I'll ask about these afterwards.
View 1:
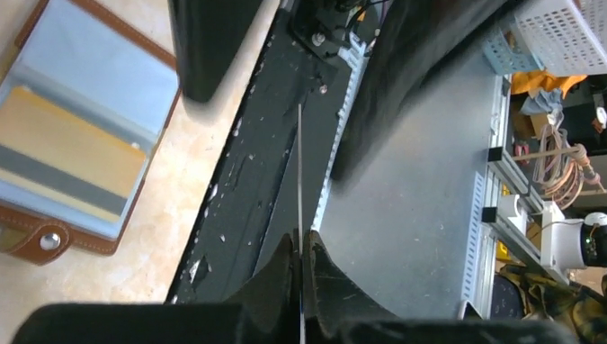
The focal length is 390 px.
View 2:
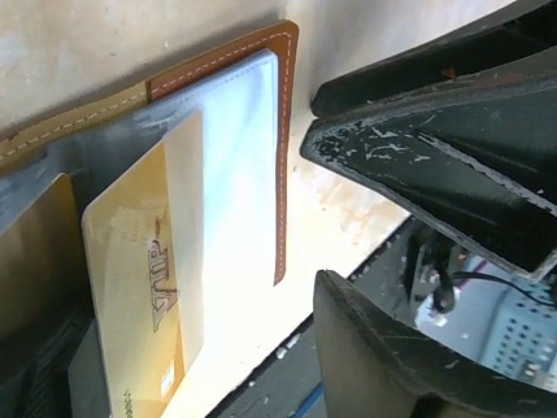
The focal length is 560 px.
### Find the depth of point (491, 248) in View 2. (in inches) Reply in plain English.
The distance from the camera to point (491, 248) in View 2 is 7.0 inches.

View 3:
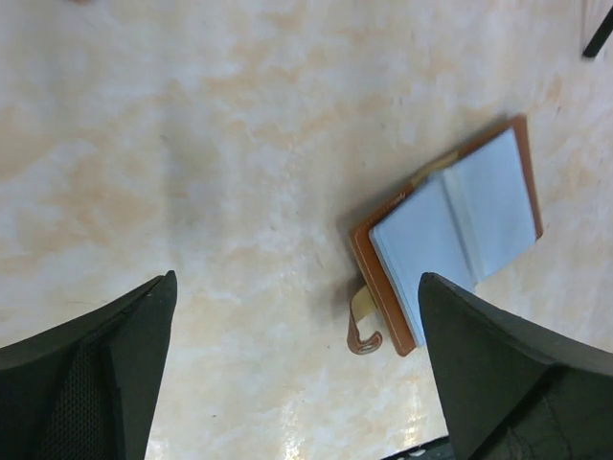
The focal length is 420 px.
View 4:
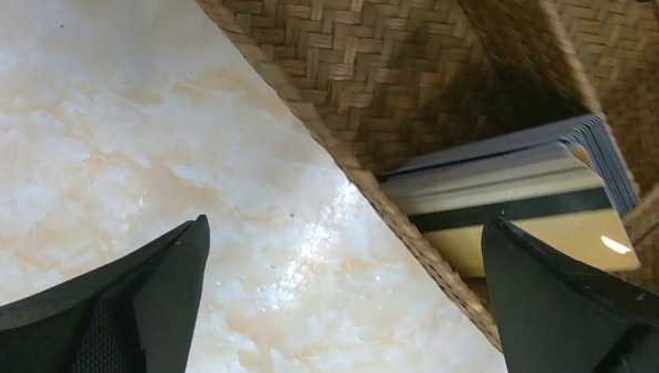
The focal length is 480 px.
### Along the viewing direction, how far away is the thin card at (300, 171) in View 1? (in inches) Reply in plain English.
The distance between the lens and the thin card at (300, 171) in View 1 is 15.4 inches.

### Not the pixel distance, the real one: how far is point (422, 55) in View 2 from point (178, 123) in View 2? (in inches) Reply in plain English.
Measured in 3D, the distance from point (422, 55) in View 2 to point (178, 123) in View 2 is 3.5 inches.

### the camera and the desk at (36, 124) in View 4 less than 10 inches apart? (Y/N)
Y

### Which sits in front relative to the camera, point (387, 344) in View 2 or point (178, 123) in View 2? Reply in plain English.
Depth-wise, of point (387, 344) in View 2 and point (178, 123) in View 2, the nearer is point (387, 344) in View 2.

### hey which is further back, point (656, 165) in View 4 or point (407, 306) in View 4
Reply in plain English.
Of the two, point (656, 165) in View 4 and point (407, 306) in View 4, the farther is point (407, 306) in View 4.

